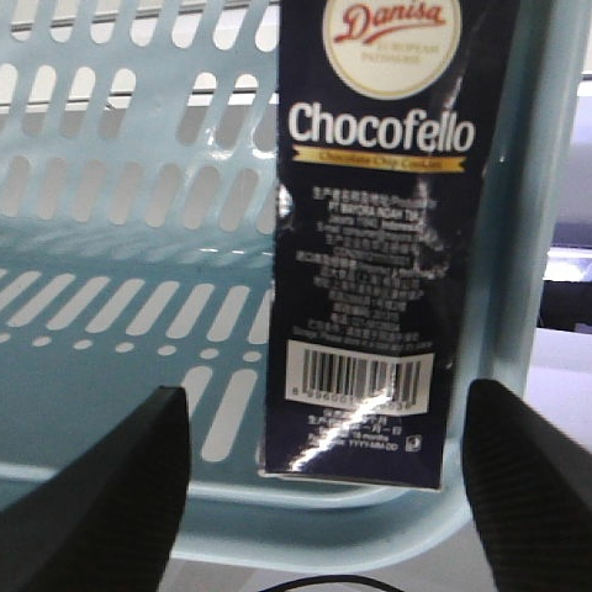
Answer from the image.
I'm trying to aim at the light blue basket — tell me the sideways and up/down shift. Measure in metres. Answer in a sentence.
You point straight at the light blue basket after moving 0.11 metres left and 0.02 metres up.

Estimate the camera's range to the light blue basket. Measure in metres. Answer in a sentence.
The depth at the light blue basket is 0.31 metres.

